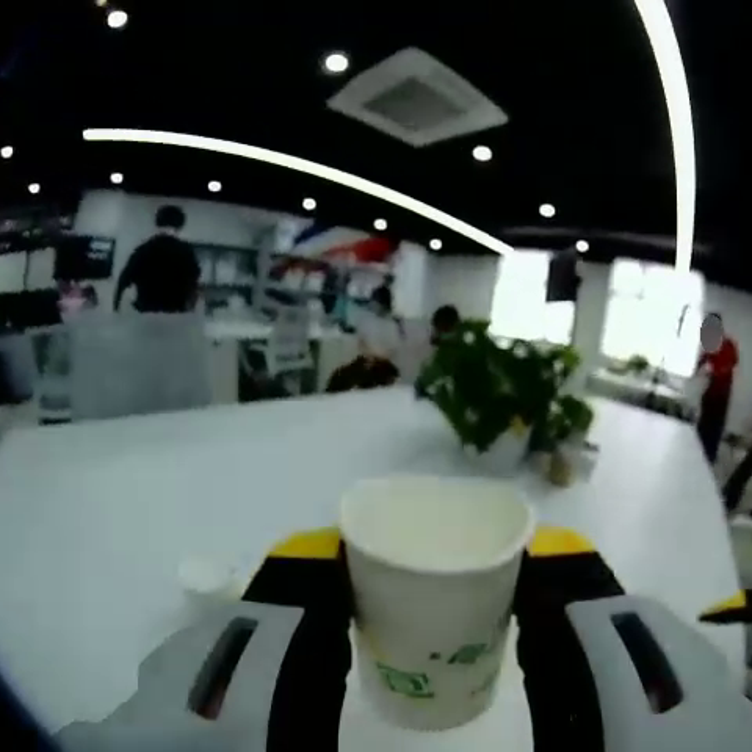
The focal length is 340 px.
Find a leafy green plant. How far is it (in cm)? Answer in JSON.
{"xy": [491, 387], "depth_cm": 58.2}
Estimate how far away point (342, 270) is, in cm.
537.9
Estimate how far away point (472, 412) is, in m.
0.641
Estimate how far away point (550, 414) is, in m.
0.658
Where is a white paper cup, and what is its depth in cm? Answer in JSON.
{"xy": [442, 665], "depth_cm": 7.5}
